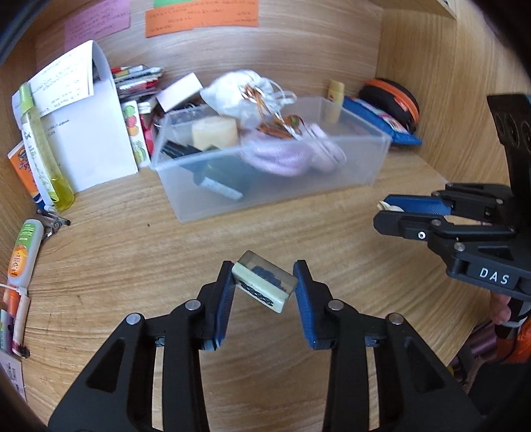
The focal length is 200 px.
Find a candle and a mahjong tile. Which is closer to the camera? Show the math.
Candle: pixel (215, 131), depth ≈ 20.1 cm
Mahjong tile: pixel (263, 284), depth ≈ 10.1 cm
Comparison: 10.1 < 20.1
Closer: mahjong tile
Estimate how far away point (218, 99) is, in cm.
20.6
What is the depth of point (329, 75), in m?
0.370
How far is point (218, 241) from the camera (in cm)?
18.5
